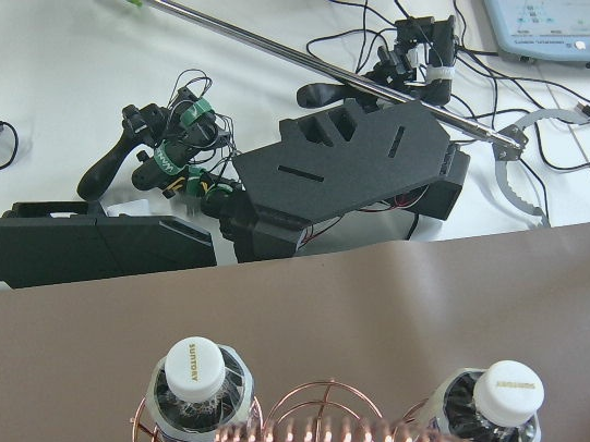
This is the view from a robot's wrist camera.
* **width (the cap at column 508, row 392):** 1.3 inches
* **the cap at column 508, row 392 depth (from camera):** 10.1 inches
